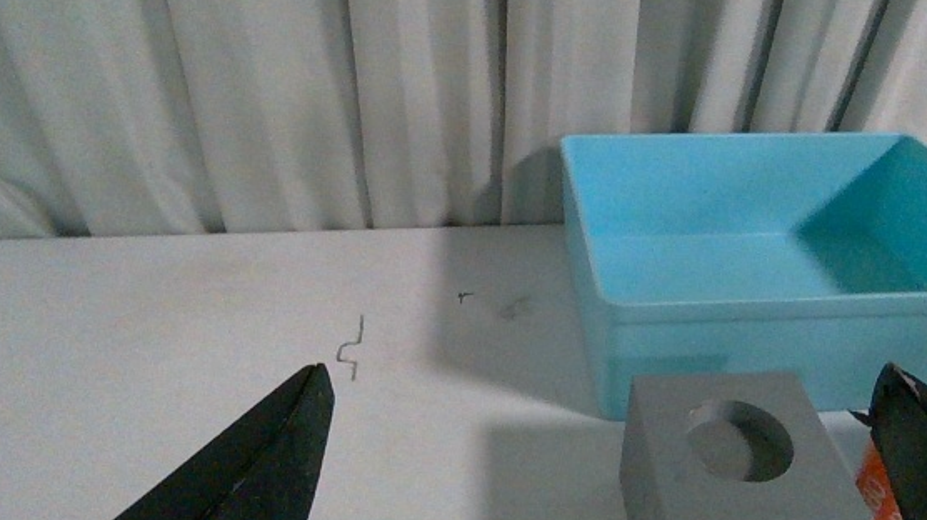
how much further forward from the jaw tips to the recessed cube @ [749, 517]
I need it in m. 0.106
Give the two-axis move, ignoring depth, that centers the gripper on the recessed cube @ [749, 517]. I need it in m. right: 0.086, down: 0.177
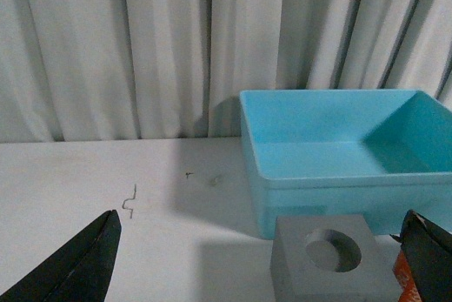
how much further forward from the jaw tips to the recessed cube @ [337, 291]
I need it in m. 0.104
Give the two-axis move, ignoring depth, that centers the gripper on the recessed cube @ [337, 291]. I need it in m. right: 0.085, down: 0.176
